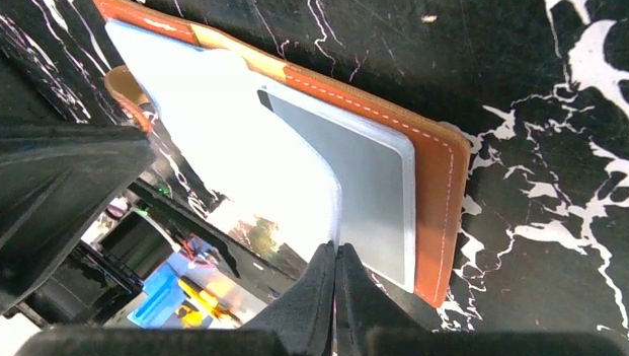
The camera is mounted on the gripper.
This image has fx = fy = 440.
Operator: From this vantage point, how far off is point (355, 232)?
Robot: about 18 cm
Operator: From this vantage point, how far off is point (31, 134)?
Robot: about 17 cm
Operator: From this vantage point, how far off is point (616, 254)?
Robot: about 10 cm
Operator: From this vantage point, how far off is point (98, 291)?
Robot: about 40 cm
Operator: From this vantage point, how far off is point (480, 97)?
Robot: about 10 cm
Operator: From this vantage point, how far off is point (177, 218)?
Robot: about 44 cm
